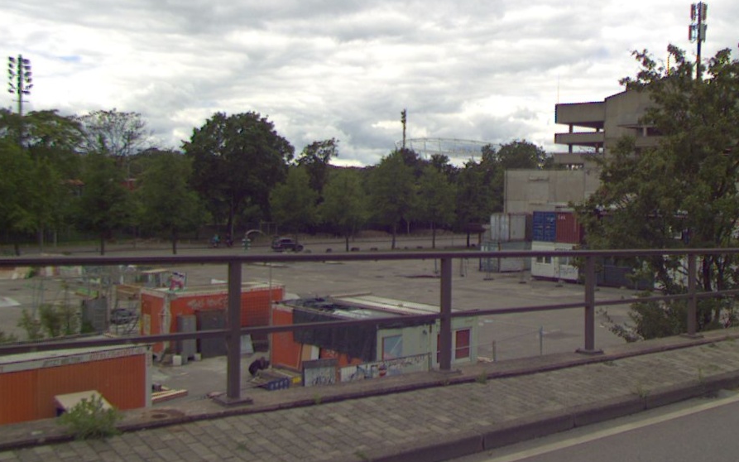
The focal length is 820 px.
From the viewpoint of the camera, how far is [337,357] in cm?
2315

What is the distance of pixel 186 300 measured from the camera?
35.2 metres

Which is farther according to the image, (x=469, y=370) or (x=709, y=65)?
(x=469, y=370)

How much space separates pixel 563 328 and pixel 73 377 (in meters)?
30.1

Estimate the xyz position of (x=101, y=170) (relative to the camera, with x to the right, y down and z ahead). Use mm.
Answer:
(-25574, -5654, 80465)

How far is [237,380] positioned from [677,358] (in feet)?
79.2

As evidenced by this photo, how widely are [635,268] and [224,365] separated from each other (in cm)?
2026

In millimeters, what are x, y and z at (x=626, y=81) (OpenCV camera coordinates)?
(5728, -3195, 17930)

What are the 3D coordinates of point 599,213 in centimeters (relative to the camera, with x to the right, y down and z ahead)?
(502, -37, 1757)

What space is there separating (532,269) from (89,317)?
4386cm

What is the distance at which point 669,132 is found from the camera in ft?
55.1

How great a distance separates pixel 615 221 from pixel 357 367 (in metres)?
9.29

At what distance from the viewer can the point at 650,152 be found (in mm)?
16001

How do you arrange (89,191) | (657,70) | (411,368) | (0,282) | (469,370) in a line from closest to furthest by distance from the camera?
(657,70) < (411,368) < (469,370) < (0,282) < (89,191)

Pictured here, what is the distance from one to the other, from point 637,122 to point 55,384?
13646mm

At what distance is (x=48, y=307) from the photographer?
3754 cm

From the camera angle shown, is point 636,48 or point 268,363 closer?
point 636,48

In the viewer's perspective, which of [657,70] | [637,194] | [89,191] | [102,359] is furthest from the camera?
[89,191]

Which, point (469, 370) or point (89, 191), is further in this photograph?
point (89, 191)

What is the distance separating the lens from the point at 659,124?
1649 centimetres

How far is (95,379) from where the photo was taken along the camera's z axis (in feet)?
62.3

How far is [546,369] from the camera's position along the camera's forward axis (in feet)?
108

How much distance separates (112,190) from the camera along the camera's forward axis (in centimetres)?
8070
